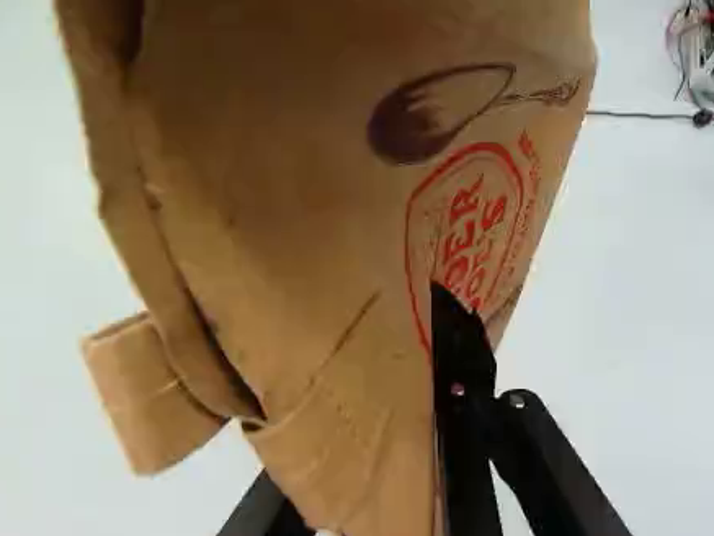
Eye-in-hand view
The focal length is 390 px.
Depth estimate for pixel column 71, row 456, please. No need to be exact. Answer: 39 inches
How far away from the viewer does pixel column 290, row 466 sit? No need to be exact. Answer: 4 inches
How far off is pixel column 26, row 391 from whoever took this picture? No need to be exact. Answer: 42 inches
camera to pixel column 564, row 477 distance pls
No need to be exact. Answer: 4 inches
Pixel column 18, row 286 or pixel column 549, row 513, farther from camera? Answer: pixel column 18, row 286
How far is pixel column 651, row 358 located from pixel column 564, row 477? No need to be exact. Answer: 38 inches
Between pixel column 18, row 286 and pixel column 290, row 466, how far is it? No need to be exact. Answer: 55 inches
